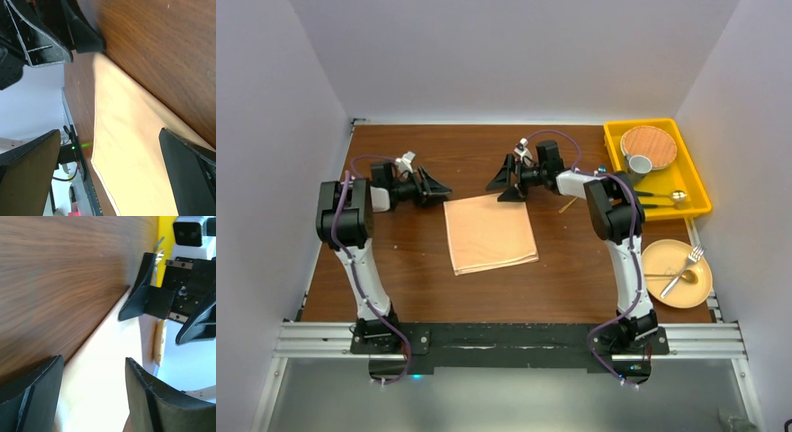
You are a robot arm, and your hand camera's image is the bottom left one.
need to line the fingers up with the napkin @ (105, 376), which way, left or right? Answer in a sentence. The side of the gripper that the napkin @ (105, 376) is on is the right.
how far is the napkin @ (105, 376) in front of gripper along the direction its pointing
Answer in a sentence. Moving straight along its axis, the tool tip reaches the level of the napkin @ (105, 376) after 0.04 m.
